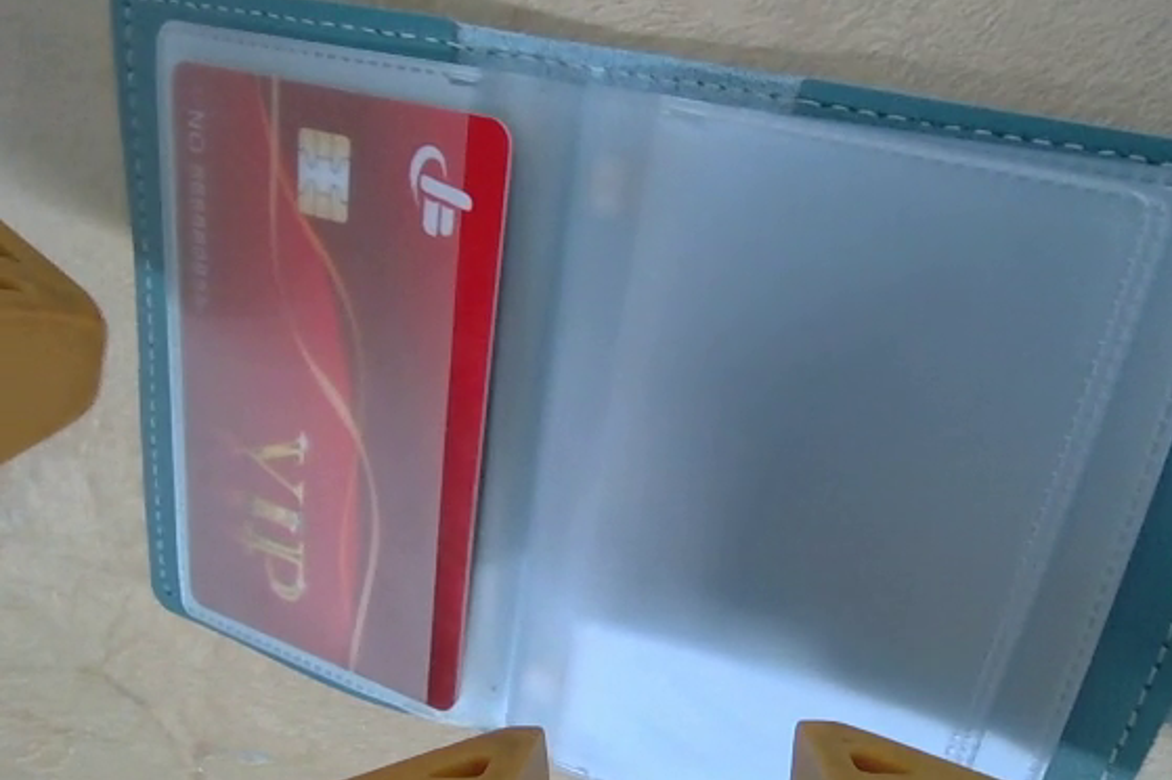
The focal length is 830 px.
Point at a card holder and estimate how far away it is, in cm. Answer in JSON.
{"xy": [841, 384], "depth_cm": 10.3}
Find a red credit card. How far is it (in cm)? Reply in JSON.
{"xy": [342, 212], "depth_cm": 10.9}
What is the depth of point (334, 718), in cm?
15.0
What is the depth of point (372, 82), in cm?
10.4
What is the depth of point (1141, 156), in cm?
8.6
